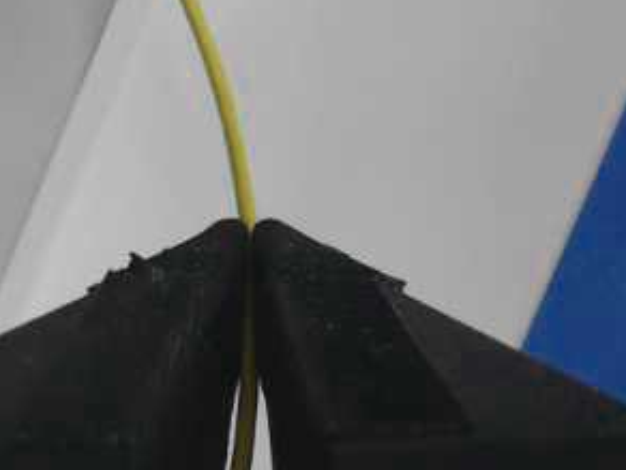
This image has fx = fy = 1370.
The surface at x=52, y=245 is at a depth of 209 millimeters.
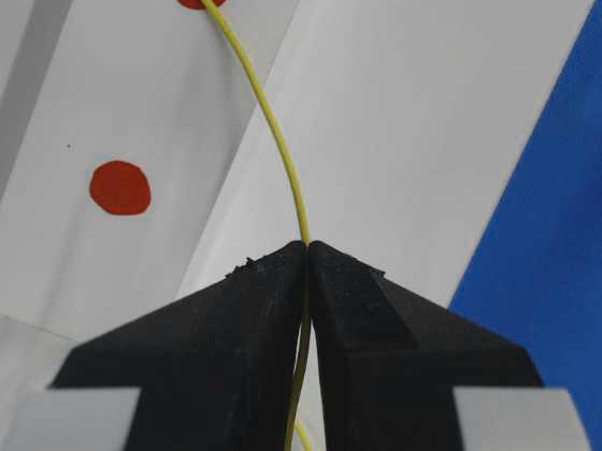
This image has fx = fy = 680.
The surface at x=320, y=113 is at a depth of 209 millimeters.
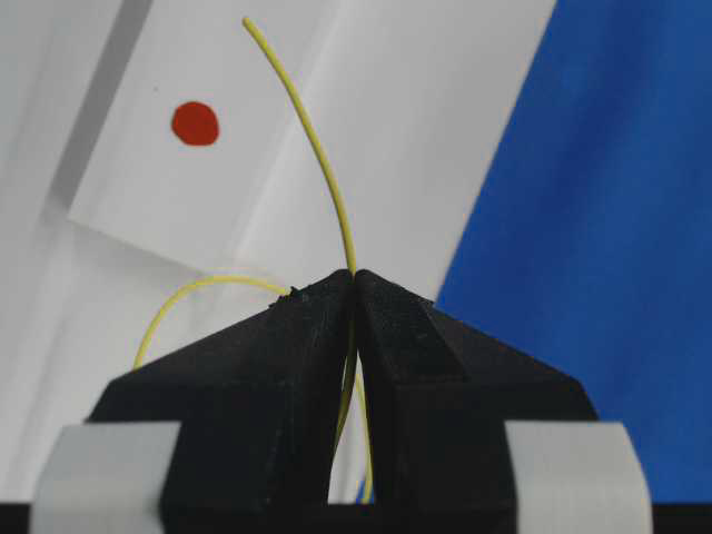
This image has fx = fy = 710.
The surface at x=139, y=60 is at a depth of 243 millimeters.
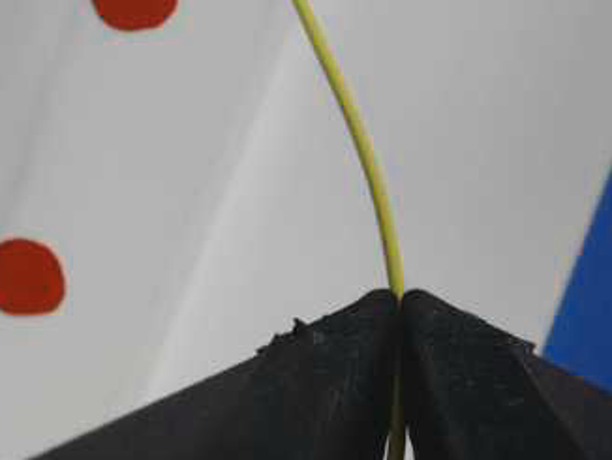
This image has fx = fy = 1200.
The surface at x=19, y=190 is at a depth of 238 millimeters.
